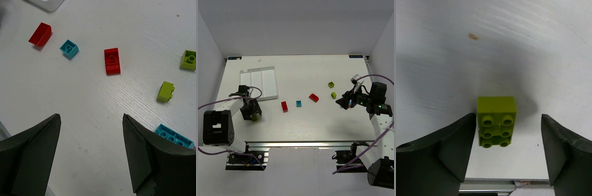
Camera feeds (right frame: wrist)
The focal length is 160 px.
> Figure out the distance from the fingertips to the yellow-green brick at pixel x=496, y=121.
0.020 meters away.
